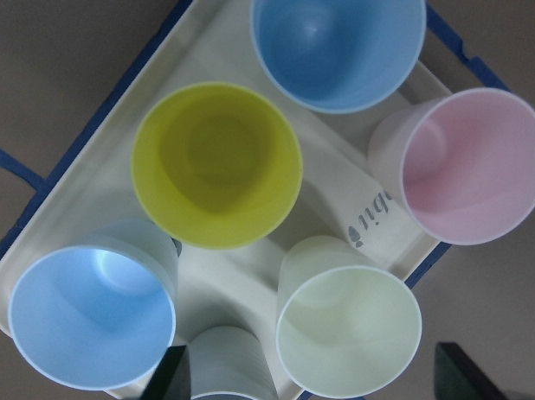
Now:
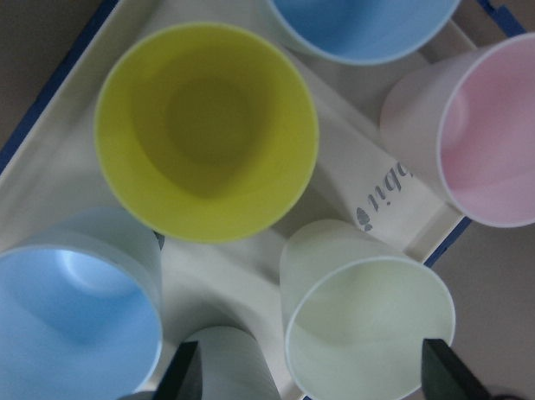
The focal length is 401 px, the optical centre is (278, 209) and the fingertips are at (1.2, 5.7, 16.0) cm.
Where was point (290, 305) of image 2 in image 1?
[281, 305]
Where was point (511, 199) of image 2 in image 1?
[473, 221]
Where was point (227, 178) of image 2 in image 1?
[234, 198]
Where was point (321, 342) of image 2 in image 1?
[311, 341]
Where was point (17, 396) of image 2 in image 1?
[59, 367]
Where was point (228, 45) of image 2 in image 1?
[233, 95]
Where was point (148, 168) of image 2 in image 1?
[170, 188]
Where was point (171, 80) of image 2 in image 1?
[191, 118]
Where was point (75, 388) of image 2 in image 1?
[104, 366]
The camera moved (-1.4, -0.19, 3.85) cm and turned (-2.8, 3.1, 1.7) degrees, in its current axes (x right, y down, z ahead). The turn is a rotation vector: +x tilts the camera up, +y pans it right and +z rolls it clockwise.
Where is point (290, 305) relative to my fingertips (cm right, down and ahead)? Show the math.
In image 1: (281, 305)
Lens distortion: small
With the camera's turn undone = (281, 305) rotated by (2.8, -3.1, -1.7) degrees = (262, 285)
Shift in x = 262 - 290 = -28 px
Pixels from centre = 262 - 278 = -16 px
Depth = (focal length · move right - pixels from centre · move ahead) / shift = (401 · (-1.4) - (-16) · 3.85) / (-28) = (-561.4 - (-61.6)) / (-28) = -499.8 / (-28) = 17.9 cm
Right of the camera = (x - centre x) · depth / focal length = (290 - 278) · 17.9 / 401 = 0.5 cm
Down from the camera = (y - centre y) · depth / focal length = (305 - 209) · 17.9 / 401 = 4.3 cm
From the fingertips = (right, down, depth) - fingertips = (0.5, 4.3, 17.9) - (1.2, 5.7, 16.0) = (-0.7, -1.4, 1.9) cm
Would closing now pinch that exact spot? no
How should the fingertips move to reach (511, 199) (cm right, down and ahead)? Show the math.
In image 1: (473, 221)
Lens distortion: small
With the camera's turn undone = (473, 221) rotated by (2.8, -3.1, -1.7) degrees = (447, 196)
Shift in x = 447 - 511 = -64 px
Pixels from centre = 447 - 278 = 169 px
Depth = (focal length · move right - pixels from centre · move ahead) / shift = (401 · (-1.4) - 169 · 3.85) / (-64) = (-561.4 - 650.65) / (-64) = -1212.05 / (-64) = 18.9 cm
Right of the camera = (x - centre x) · depth / focal length = (511 - 278) · 18.9 / 401 = 11.0 cm
Down from the camera = (y - centre y) · depth / focal length = (199 - 209) · 18.9 / 401 = -0.5 cm
From the fingertips = (right, down, depth) - fingertips = (11.0, -0.5, 18.9) - (1.2, 5.7, 16.0) = (9.8, -6.2, 2.9) cm
Would closing now pinch that exact spot? no
